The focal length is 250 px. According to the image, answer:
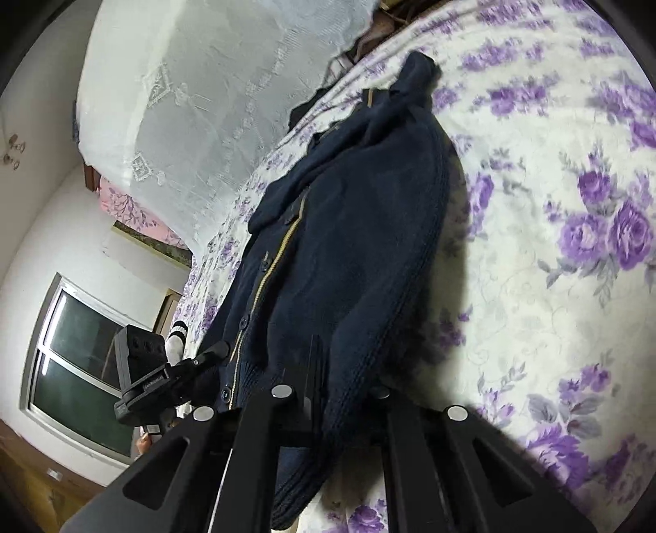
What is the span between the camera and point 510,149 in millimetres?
85

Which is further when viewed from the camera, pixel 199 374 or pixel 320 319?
pixel 199 374

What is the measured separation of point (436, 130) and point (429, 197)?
2.37 inches

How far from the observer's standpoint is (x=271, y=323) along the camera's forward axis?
0.580 ft

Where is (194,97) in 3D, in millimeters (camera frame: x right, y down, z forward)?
(-472, -627, 607)

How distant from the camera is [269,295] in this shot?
194 millimetres

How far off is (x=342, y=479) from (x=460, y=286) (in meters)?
0.097

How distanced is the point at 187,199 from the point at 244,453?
1226mm

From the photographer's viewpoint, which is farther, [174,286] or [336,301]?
[174,286]

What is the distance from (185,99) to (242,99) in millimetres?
230

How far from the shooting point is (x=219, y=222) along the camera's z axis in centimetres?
103.6

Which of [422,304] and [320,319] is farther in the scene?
[320,319]

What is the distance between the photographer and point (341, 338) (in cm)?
10.0

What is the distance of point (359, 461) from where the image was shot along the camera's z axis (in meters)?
0.085

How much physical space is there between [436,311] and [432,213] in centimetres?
4.3

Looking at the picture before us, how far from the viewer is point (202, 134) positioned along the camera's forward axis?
29.09 inches

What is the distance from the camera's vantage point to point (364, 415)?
0.254 ft

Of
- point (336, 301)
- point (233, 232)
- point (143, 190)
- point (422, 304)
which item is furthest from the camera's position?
point (143, 190)

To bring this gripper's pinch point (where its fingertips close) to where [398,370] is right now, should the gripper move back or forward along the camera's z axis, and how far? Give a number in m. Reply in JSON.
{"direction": "back", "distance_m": 0.032}

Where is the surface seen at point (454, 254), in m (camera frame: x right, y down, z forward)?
(0.052, -0.010, 0.096)

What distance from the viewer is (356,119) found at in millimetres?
238

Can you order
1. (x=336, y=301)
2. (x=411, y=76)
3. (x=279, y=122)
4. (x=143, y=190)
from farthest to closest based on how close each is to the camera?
(x=143, y=190), (x=279, y=122), (x=411, y=76), (x=336, y=301)

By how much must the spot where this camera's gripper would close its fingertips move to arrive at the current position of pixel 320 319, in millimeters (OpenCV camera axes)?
(-7, -14, 9)

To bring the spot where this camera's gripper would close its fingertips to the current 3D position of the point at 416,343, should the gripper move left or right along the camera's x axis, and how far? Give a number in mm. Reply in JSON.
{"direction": "right", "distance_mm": 34}

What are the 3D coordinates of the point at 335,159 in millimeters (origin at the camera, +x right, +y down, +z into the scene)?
(5, -122, 237)

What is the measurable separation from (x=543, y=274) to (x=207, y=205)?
120.3 cm

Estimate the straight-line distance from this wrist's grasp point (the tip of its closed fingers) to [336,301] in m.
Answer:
0.024
